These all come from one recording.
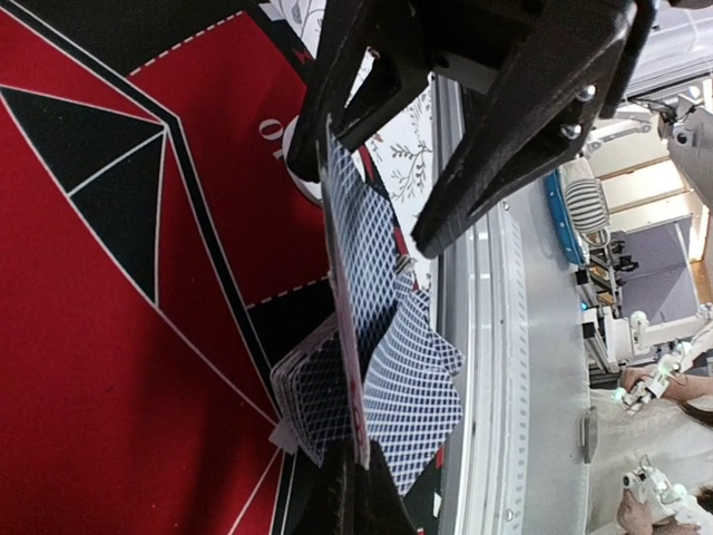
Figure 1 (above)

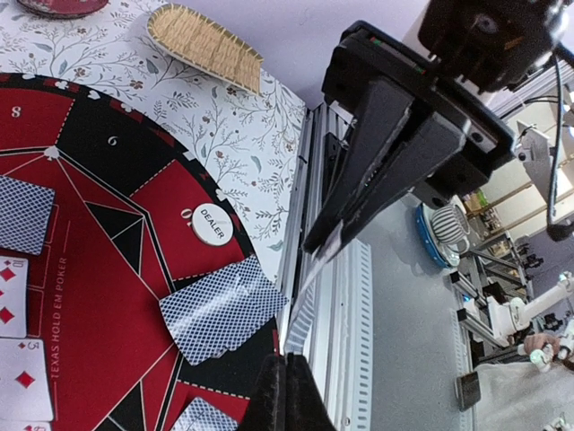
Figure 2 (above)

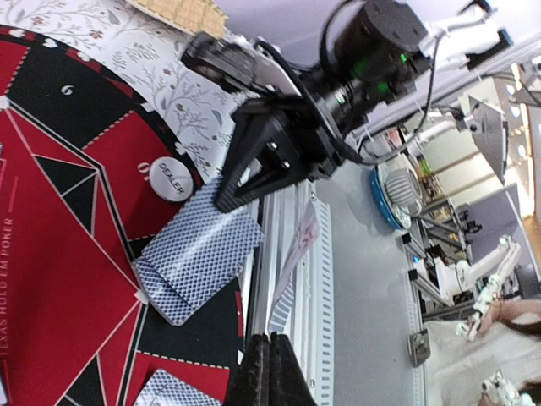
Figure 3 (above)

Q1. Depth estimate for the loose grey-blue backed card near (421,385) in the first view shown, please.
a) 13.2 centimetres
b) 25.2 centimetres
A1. a)

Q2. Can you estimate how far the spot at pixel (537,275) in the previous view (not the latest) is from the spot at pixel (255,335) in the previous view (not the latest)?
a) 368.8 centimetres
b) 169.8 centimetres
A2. a)

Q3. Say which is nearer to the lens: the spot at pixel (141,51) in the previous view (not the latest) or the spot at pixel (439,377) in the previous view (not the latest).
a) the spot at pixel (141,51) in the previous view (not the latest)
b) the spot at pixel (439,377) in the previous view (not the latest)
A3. a)

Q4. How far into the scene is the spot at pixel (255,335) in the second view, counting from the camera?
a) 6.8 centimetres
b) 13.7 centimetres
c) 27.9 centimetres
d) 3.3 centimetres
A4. c)

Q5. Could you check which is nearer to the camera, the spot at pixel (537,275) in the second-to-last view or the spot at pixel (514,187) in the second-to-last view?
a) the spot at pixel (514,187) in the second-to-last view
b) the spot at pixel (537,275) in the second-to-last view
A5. b)

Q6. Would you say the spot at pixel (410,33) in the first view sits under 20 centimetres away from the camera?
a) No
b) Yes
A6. b)

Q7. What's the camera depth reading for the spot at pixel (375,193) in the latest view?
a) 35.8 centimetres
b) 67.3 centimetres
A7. b)

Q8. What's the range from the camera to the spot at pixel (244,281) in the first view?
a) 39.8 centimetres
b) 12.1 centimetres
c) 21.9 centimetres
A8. b)

